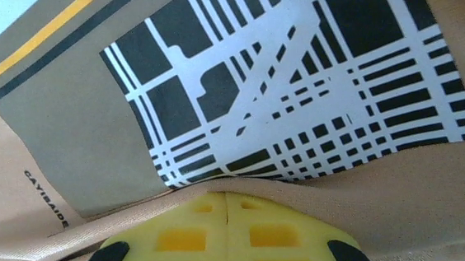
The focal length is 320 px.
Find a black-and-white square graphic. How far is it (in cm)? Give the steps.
Pixel: (301, 63)
Edges: (146, 138), (428, 6)
Span in pixels = sqrt((428 - 146)**2 + (138 - 6)**2) = 311 px
Real span ~ 7.7 cm
Depth = focal length * real span / span in pixels = 320 * 7.7 / 311 = 7.9 cm
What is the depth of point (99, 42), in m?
0.088
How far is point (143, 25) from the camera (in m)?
0.083
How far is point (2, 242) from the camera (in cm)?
12.1
